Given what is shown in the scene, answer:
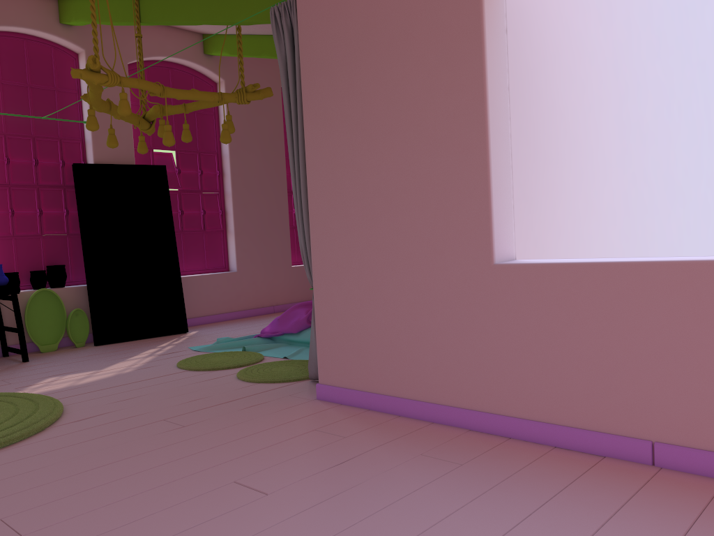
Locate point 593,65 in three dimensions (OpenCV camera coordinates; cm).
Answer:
(170, -151, 445)

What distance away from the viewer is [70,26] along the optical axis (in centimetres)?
746

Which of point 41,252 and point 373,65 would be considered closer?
point 373,65

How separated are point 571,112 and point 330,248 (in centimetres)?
187

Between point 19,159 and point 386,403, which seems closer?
point 386,403

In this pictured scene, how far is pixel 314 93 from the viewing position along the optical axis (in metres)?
4.09

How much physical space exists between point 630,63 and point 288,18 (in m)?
2.78

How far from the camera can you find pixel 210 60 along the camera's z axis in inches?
351

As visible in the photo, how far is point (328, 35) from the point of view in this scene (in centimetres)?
397

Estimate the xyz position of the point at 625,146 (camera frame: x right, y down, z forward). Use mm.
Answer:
(2129, -1018, 4911)

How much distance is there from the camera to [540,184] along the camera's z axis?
151 inches

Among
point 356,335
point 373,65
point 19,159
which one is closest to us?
point 373,65

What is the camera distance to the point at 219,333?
7.78m

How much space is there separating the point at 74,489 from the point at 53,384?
2729mm

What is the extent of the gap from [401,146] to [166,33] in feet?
20.0

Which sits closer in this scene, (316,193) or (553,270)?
(553,270)

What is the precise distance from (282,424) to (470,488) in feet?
4.69

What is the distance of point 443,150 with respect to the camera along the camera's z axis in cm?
345

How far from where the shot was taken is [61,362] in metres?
6.32

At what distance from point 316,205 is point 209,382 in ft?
6.08

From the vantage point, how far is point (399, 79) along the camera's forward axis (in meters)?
3.61

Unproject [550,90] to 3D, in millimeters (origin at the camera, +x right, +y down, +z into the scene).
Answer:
(1234, -1177, 3944)

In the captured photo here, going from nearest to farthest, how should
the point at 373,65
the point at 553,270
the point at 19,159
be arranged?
the point at 553,270
the point at 373,65
the point at 19,159
